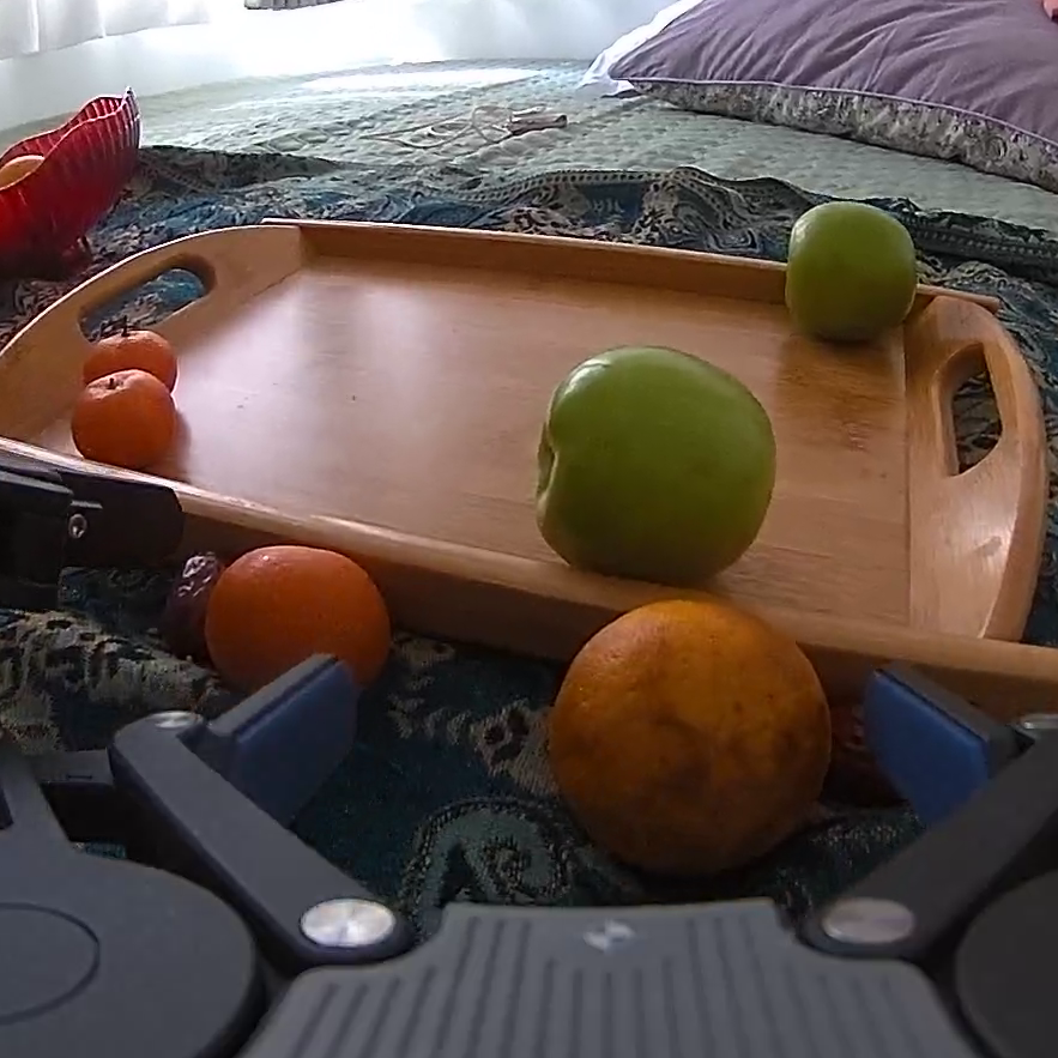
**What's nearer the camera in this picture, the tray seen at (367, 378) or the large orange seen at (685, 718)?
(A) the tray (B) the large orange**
B

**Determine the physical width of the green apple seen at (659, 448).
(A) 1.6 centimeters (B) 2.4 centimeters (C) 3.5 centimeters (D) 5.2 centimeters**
D

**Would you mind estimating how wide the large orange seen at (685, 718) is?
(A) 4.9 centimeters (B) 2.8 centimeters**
A

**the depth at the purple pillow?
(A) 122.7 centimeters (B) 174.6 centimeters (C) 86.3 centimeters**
C

